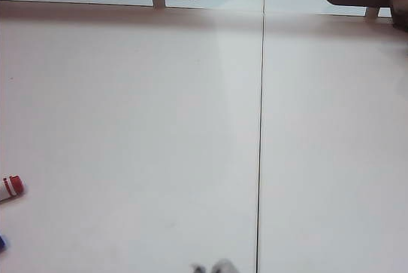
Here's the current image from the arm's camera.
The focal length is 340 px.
can u tell if the blue marker at <0, 241> is left or right of gripper
Answer: With respect to the fingers, the blue marker at <0, 241> is located on the left.
How far off is the blue marker at <0, 241> from whoever took this picture, in centimeters?
Answer: From the viewpoint of this photo, the blue marker at <0, 241> is 22.9 cm away.
